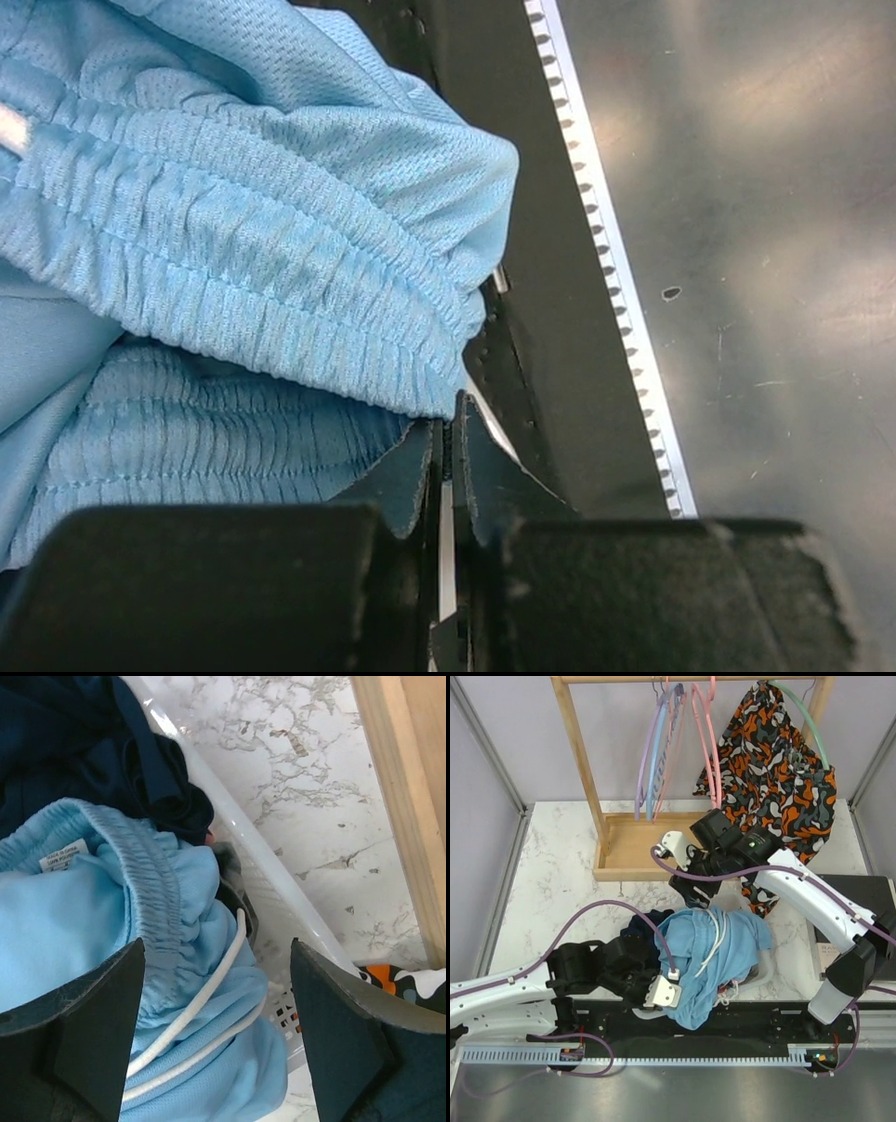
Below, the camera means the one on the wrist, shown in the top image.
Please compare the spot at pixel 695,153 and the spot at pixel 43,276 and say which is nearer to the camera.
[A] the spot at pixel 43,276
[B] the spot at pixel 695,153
A
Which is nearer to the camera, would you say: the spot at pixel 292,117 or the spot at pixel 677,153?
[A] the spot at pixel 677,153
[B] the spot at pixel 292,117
B
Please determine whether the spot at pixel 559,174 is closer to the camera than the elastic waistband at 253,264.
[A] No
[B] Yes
A
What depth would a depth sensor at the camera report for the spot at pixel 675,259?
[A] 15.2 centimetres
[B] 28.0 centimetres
B
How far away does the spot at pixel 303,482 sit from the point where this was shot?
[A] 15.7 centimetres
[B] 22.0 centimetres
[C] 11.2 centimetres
A
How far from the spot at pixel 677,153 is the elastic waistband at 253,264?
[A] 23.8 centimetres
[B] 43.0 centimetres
A
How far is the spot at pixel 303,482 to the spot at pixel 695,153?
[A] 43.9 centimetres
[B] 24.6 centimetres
B
